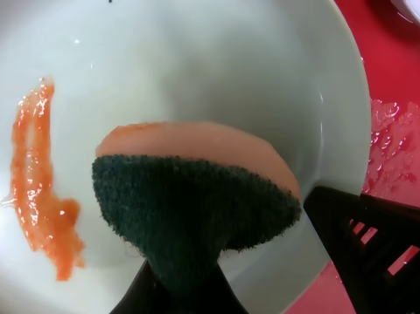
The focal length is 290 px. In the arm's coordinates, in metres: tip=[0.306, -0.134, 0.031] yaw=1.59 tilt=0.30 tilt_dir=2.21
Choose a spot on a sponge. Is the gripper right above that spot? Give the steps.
Sponge: pixel (195, 205)
Going straight down, the gripper lands at: (159, 204)
Error right in the picture ~ 0.000 m
Error up in the picture ~ 0.029 m
Picture right, in the arm's axes = (cos(yaw), sin(yaw)) = (cos(1.59), sin(1.59)) = (-0.019, 1.000)
Picture up, in the arm's axes = (-sin(yaw), cos(yaw)) = (-1.000, -0.019)
Move = error right * picture right + error up * picture up = 0.000 * (-0.019, 1.000) + 0.029 * (-1.000, -0.019) = (-0.029, -0.001) m
New position = tip + move = (0.306, -0.134) + (-0.029, -0.001) = (0.277, -0.135) m
Distance to move = sqrt((-0.029)**2 + (-0.001)**2) = 0.029 m
Lined up (within 0.02 m)? 0.029 >= 0.02, so no
